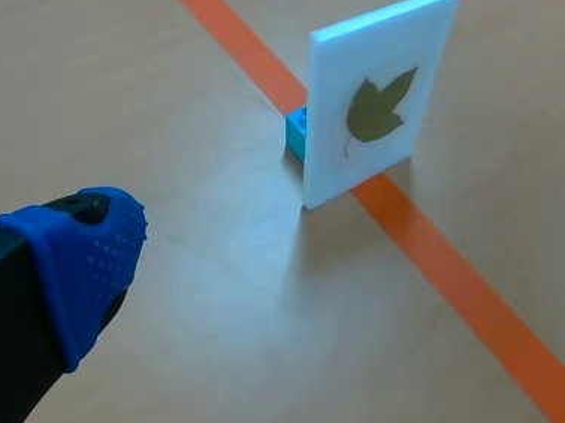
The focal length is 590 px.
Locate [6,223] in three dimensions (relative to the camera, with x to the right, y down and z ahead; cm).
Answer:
(-4.0, 0.2, 8.9)

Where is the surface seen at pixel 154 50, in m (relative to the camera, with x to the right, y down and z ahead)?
(-0.063, -0.080, 0.294)

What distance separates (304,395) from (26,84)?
19.0 cm

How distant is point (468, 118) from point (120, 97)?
0.167m

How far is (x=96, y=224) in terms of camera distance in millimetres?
99

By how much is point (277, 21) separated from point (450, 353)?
0.189m

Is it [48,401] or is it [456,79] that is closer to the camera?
[48,401]

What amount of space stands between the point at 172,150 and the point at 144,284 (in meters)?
0.064

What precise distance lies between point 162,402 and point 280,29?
0.628ft

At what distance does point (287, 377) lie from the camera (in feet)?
0.715

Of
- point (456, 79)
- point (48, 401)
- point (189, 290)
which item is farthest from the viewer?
point (456, 79)

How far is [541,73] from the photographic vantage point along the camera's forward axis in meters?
0.298

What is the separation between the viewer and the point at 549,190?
26.2 cm

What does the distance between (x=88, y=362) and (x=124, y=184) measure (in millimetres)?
75

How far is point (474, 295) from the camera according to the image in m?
0.235

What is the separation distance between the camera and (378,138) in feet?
0.795

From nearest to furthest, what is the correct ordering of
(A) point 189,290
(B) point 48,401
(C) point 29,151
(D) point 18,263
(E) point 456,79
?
(D) point 18,263 → (B) point 48,401 → (A) point 189,290 → (C) point 29,151 → (E) point 456,79

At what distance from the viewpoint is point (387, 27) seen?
19.4 cm

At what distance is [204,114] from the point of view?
276 millimetres

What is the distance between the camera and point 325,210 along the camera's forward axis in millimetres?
253

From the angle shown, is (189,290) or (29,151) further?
(29,151)

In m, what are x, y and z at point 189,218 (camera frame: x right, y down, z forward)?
(-0.038, 0.003, 0.249)

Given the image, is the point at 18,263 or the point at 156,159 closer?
the point at 18,263
